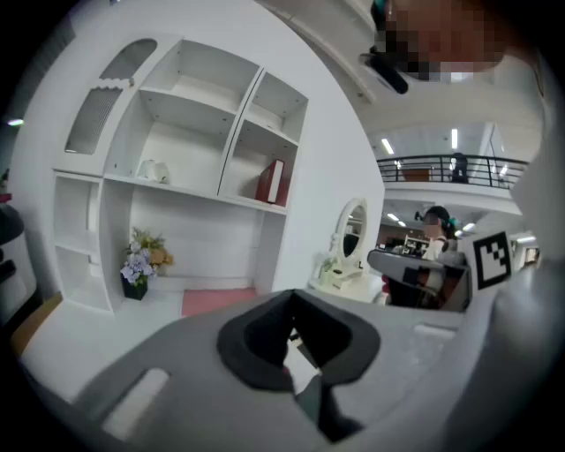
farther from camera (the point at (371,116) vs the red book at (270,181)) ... point at (371,116)
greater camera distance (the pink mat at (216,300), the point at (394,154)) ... point at (394,154)
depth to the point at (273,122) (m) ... 0.70
